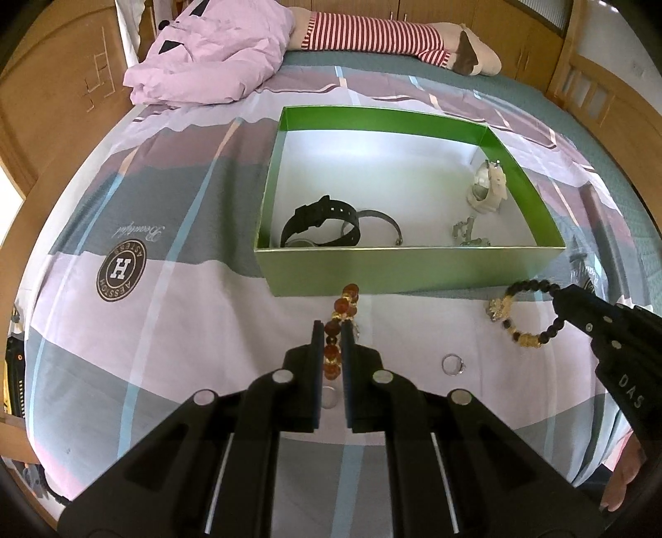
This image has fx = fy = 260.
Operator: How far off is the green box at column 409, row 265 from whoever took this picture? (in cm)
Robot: 17.0 cm
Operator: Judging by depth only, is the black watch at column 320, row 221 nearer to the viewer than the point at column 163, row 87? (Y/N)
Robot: Y
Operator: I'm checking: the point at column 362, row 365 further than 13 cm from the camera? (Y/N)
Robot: N
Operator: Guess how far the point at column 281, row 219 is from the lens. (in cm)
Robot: 24.7 cm
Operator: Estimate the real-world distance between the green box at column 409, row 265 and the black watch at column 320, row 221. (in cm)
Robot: 6.9 cm
